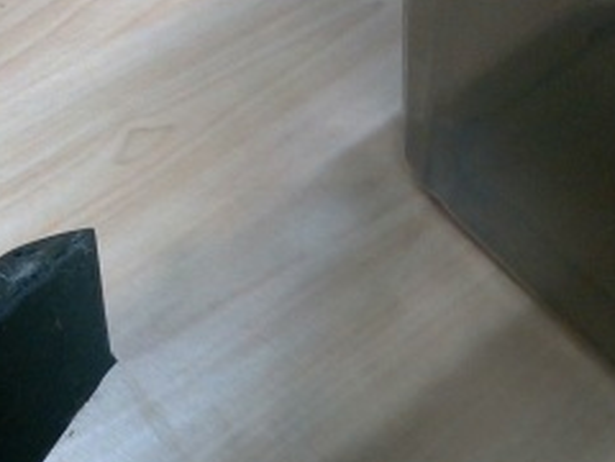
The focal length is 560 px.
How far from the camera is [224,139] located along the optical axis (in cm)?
18.0

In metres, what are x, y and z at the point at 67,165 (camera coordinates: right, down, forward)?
(-0.076, -0.021, 0.178)

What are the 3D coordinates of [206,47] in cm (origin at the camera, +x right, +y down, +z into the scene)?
(-3.6, -6.6, 20.1)

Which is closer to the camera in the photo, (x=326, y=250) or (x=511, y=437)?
(x=511, y=437)

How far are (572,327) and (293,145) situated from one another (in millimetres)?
97

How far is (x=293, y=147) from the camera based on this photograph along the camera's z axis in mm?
178

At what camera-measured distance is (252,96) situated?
7.43 inches

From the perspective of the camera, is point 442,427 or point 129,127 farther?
point 129,127

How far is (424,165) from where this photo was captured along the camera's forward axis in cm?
16.2

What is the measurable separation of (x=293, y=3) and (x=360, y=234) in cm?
10.1

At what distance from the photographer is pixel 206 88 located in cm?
19.1

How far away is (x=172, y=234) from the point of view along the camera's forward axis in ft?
0.539

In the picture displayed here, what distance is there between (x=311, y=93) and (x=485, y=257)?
80 mm

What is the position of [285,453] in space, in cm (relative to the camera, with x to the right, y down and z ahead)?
(-0.5, 5.4, 13.4)

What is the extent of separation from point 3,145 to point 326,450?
14.0cm

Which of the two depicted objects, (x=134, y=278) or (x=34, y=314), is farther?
(x=134, y=278)

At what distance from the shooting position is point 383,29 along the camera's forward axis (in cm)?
20.2

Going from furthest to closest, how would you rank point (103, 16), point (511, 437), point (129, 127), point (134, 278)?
point (103, 16) > point (129, 127) > point (134, 278) > point (511, 437)

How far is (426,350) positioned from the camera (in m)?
0.145

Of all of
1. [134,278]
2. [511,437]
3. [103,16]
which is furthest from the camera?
[103,16]

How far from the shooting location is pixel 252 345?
148 millimetres

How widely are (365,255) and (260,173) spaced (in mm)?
43

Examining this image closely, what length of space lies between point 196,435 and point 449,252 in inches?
3.29
